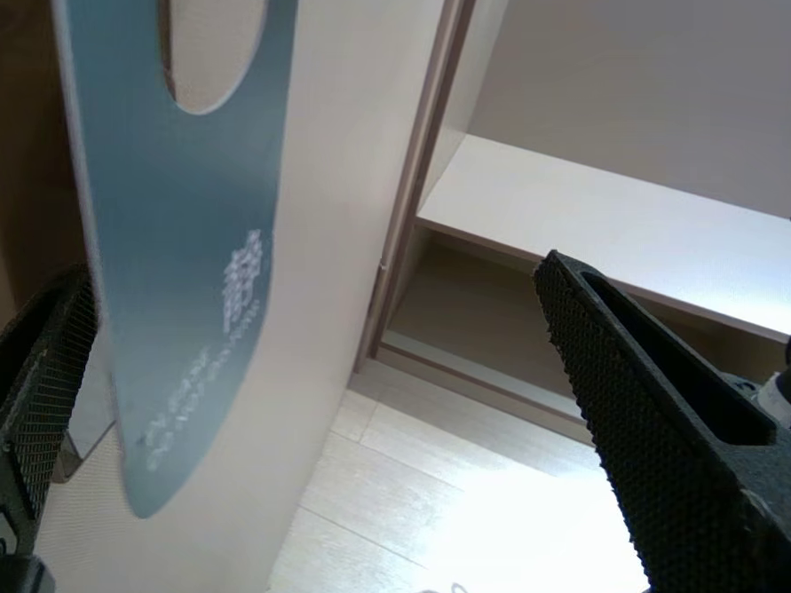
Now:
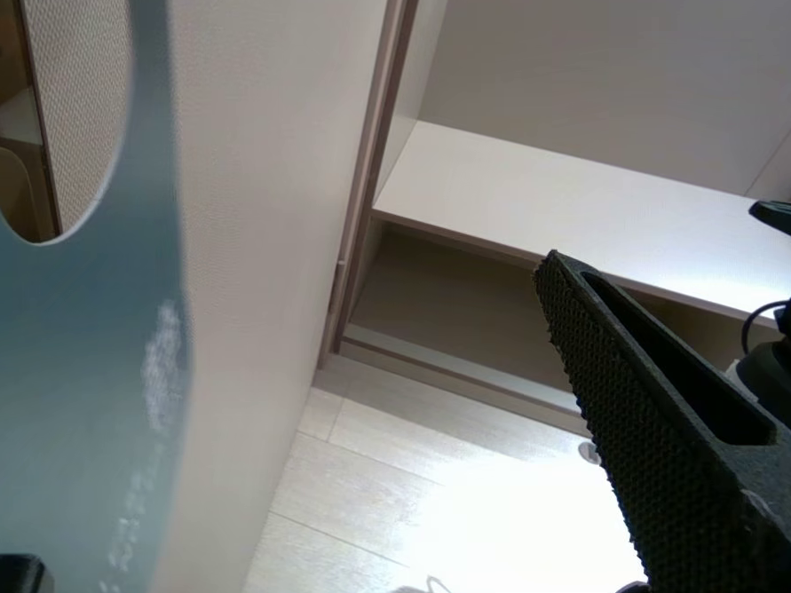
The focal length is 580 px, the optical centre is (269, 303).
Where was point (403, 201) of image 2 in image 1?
[446, 212]
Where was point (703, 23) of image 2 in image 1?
[765, 46]
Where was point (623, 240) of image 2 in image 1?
[670, 260]
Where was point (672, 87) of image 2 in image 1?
[729, 109]
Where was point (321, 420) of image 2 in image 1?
[354, 421]
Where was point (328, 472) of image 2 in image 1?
[358, 472]
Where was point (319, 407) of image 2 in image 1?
[353, 409]
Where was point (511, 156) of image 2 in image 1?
[559, 173]
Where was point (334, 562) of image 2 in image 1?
[358, 559]
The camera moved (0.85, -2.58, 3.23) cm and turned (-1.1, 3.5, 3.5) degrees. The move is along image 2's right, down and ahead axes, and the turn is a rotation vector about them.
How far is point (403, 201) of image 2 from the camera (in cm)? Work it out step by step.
Same point in image 1: (446, 212)
Lens distortion: small
Corrected for the turn = (446, 212) rotated by (1.1, -3.5, -3.5) degrees = (402, 193)
Parallax in y = 193 - 201 = -8 px, too small to triangulate
Depth ~ 106.8 cm
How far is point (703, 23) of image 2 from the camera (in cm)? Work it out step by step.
Same point in image 1: (765, 46)
Lens distortion: small
Corrected for the turn = (765, 46) rotated by (1.1, -3.5, -3.5) degrees = (695, 17)
Parallax in x = 695 - 703 = -8 px, too small to triangulate
Depth ~ 98.0 cm
